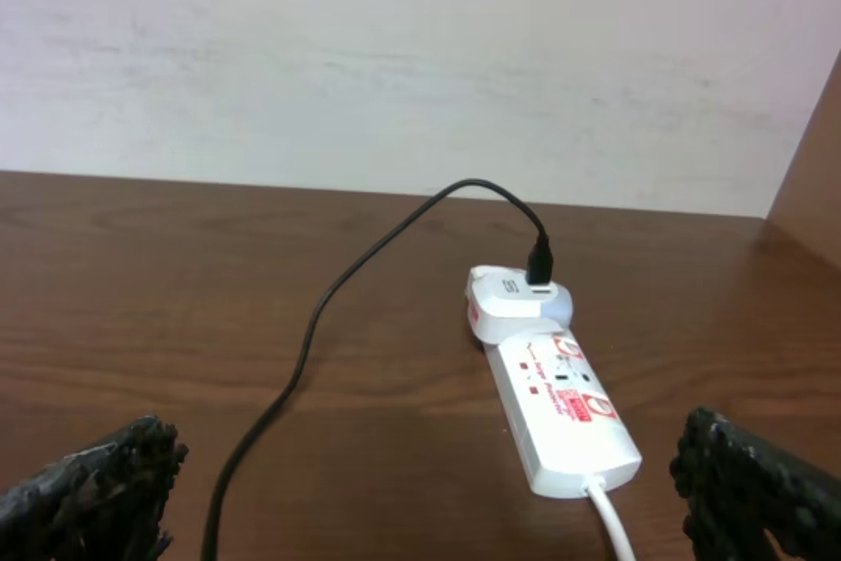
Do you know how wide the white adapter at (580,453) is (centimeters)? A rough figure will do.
6

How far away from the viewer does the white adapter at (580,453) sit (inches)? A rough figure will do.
11

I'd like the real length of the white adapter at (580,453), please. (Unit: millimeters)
150

